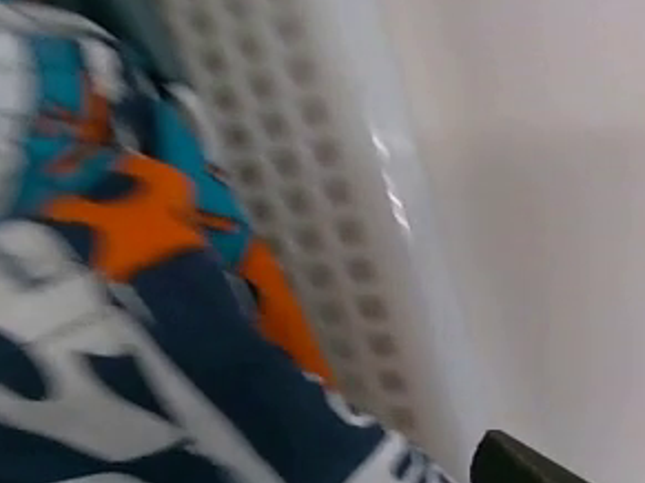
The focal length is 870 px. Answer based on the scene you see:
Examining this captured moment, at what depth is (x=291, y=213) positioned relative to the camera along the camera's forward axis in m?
0.25

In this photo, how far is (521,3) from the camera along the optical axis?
0.21 m

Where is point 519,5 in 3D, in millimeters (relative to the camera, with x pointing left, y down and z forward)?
(-45, -54, 212)

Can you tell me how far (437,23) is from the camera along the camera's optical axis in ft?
0.75

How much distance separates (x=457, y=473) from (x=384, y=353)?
0.139 feet

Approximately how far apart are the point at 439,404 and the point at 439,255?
44mm

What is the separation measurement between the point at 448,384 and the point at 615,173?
0.08 meters

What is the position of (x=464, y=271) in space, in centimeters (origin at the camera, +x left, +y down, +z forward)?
(-3.9, 0.9, 24.5)

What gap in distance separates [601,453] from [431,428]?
48 millimetres

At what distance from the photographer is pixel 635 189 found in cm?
20.9

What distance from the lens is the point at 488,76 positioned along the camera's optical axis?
0.22 metres

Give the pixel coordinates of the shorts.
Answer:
(9, 366)

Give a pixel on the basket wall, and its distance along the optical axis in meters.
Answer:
(256, 76), 0.240 meters

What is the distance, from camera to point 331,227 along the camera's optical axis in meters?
0.24

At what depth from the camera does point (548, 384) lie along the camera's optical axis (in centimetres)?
23.9

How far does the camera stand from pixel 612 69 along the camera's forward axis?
205 millimetres
